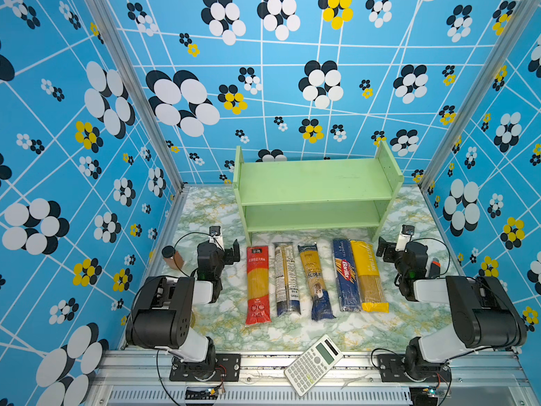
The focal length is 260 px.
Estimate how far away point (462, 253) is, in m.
1.008
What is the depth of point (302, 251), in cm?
97.4
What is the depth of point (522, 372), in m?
0.745
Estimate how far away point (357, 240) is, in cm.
100.6
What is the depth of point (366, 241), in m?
1.015
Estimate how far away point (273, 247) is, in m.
1.007
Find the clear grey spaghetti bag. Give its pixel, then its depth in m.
(287, 292), 0.864 m
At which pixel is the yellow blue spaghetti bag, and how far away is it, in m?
(321, 307), 0.826 m
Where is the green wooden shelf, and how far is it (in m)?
(272, 196), 0.801 m
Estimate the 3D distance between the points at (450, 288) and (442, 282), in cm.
6.7
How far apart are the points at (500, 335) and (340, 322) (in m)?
0.466
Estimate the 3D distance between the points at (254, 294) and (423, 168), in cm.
94.0
